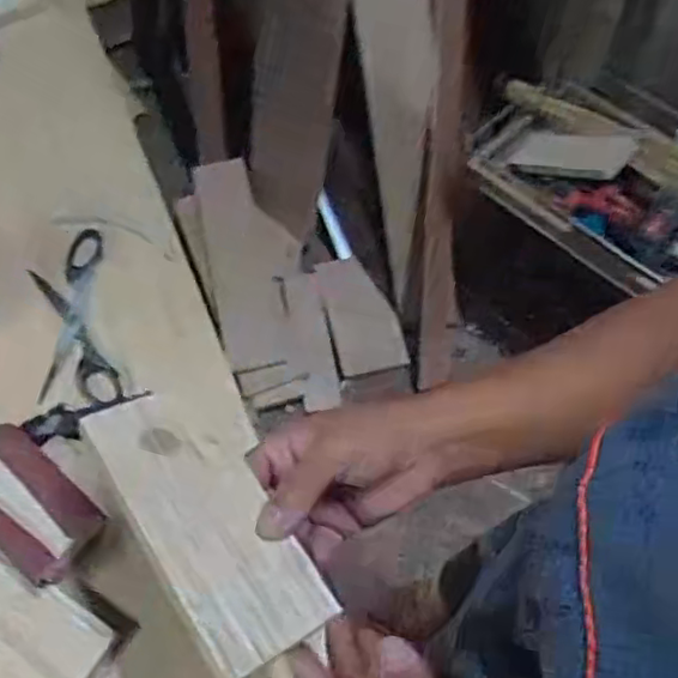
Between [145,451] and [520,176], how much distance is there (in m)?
0.95

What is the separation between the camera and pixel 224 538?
0.36 meters

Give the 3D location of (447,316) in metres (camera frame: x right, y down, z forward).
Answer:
(0.210, -0.043, 1.430)

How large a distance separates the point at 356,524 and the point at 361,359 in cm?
103.9

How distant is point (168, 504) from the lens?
14.28 inches

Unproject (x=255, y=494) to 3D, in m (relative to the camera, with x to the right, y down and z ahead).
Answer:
(-0.044, 0.082, 0.384)

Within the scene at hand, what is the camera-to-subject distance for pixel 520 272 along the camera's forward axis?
1308 millimetres

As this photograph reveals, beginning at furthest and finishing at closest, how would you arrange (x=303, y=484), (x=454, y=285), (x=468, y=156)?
1. (x=454, y=285)
2. (x=468, y=156)
3. (x=303, y=484)

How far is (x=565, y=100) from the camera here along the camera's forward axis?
1228 mm

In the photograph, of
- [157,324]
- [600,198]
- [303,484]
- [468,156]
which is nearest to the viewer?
[303,484]

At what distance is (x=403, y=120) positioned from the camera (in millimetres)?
1216

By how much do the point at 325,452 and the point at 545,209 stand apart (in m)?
0.86

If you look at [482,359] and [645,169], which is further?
[482,359]

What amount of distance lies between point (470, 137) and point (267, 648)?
3.381ft

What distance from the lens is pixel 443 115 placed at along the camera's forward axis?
1.18 m

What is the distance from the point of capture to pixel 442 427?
41.2cm

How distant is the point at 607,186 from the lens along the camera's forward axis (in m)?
1.09

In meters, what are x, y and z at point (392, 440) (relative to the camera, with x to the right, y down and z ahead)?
(0.029, 0.056, 0.401)

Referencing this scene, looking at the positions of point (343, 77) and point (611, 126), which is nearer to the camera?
point (611, 126)

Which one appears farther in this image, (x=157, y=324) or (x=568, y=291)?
(x=568, y=291)

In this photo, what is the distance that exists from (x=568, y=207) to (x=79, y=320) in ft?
2.60

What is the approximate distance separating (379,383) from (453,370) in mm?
150

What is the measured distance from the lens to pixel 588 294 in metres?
1.32
